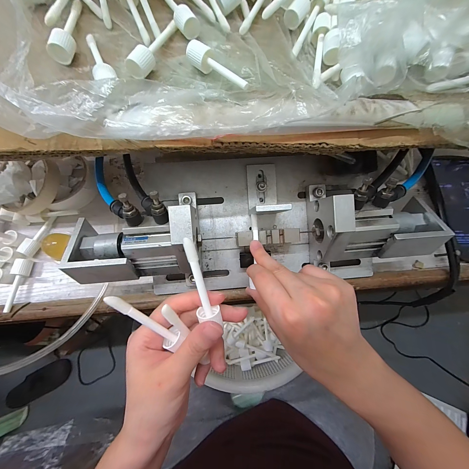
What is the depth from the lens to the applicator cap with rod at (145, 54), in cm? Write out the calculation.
Opposite edges: (175, 23), (129, 74)
True span across the line of sight: about 6.2 cm
Apparent span = sqrt((175 - 129)^2 + (74 - 23)^2) = 69 px
Focal length: about 220 px
Depth = focal length * true span / apparent span = 220 * 6.2 / 69 = 19.8 cm
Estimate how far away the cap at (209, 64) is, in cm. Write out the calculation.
Opposite edges: (190, 40), (243, 88)
True span across the line of sight: about 6.3 cm
Apparent span = sqrt((243 - 190)^2 + (88 - 40)^2) = 72 px
Depth = focal length * true span / apparent span = 220 * 6.3 / 72 = 19.2 cm
